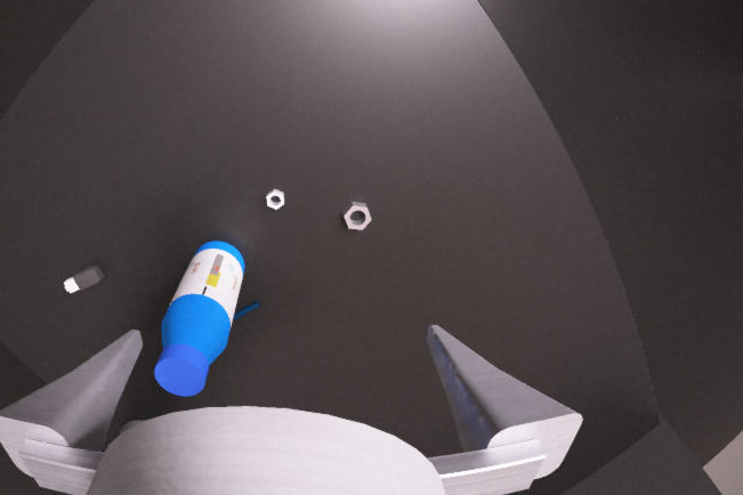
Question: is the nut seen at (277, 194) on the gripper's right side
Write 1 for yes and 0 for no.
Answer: 0

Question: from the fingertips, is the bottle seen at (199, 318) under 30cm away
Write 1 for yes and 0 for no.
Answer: 1

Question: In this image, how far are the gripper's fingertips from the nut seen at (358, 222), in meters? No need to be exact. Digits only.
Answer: 0.22

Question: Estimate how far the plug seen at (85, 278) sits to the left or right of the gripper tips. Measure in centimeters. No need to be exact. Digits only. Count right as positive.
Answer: -19

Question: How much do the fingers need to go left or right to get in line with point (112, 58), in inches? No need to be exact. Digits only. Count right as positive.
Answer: -6

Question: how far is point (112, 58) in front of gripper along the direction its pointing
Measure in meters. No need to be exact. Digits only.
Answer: 0.21

